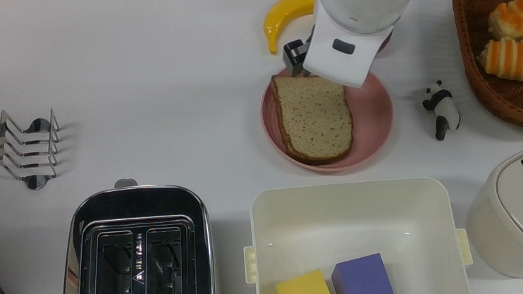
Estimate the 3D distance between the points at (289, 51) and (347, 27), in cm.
12.9
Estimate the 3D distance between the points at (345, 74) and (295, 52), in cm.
11.8
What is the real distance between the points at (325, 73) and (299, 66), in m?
0.127
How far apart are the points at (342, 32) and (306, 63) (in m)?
0.046
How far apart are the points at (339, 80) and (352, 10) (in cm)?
7.4
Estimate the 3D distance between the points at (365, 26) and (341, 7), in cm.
3.0
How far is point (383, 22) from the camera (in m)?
0.588
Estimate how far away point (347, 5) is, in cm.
56.8
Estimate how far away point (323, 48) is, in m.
0.612
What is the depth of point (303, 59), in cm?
72.0
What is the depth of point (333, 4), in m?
0.587
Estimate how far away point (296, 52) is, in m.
0.718
